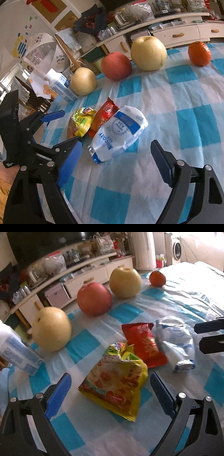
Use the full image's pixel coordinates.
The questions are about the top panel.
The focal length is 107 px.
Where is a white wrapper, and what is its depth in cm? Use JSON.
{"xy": [122, 133], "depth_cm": 13.6}
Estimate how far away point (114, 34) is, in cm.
91.1
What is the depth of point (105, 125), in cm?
16.1
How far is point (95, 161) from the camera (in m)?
0.134
